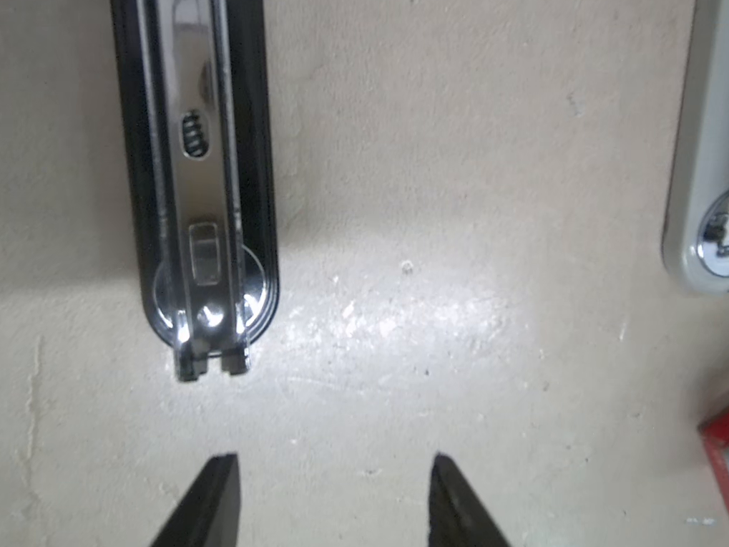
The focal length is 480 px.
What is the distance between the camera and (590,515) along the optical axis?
207mm

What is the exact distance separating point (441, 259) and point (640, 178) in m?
0.070

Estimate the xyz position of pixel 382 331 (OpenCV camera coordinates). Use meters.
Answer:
(0.005, 0.016, 0.153)

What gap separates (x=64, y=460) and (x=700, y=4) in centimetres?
22.5

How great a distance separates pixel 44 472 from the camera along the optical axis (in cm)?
14.1

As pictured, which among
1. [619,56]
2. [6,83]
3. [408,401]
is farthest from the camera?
[408,401]

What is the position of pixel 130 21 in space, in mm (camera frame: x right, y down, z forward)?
(-54, -54, 101)

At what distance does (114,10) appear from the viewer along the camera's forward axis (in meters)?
0.101

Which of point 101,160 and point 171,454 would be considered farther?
point 171,454

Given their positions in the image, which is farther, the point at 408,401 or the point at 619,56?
the point at 408,401

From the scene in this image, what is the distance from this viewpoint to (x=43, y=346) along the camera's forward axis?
128 millimetres

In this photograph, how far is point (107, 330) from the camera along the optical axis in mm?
131

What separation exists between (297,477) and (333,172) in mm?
95

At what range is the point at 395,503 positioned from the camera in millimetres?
179

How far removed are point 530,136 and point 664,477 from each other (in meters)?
0.148

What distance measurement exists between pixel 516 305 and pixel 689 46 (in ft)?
0.295

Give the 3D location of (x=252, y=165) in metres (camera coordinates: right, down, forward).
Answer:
(-0.029, -0.026, 0.119)

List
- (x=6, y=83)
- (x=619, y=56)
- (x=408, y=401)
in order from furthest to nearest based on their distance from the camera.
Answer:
(x=408, y=401), (x=619, y=56), (x=6, y=83)

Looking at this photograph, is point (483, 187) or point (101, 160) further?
point (483, 187)

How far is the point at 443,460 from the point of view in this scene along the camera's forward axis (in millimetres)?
103

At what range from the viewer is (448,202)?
143mm

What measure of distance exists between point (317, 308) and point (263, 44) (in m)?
0.071

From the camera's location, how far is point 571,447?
0.192m
